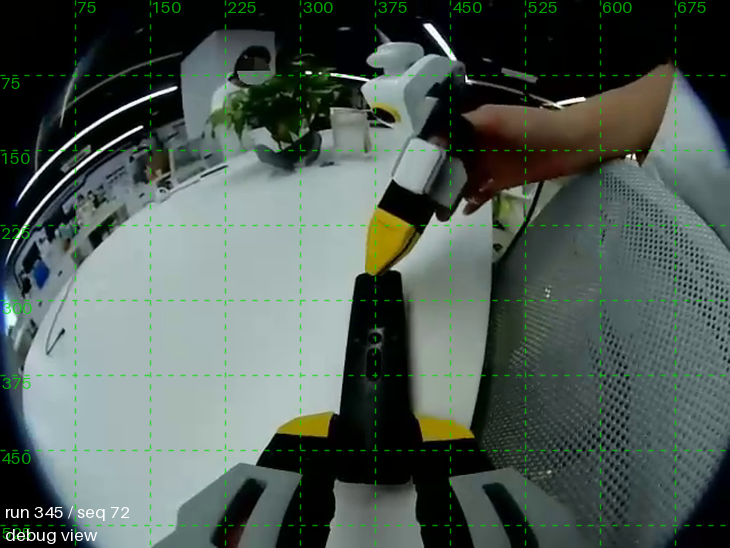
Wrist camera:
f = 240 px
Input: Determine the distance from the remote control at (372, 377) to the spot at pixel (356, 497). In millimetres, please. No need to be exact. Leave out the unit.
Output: 69
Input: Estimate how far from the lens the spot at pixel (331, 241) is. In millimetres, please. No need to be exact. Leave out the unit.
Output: 262
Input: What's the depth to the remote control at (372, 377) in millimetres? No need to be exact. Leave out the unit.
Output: 117
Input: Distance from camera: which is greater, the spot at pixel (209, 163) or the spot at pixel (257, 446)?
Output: spot at pixel (209, 163)
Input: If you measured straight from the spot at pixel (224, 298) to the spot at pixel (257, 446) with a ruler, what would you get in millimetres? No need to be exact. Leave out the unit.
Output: 147
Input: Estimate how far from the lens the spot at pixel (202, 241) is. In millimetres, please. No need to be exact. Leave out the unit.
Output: 284
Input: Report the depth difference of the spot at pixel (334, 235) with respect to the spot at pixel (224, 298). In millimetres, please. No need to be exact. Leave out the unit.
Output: 71
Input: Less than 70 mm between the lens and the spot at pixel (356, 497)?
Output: no
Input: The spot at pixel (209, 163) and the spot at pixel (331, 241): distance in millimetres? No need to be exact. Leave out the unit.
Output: 2799
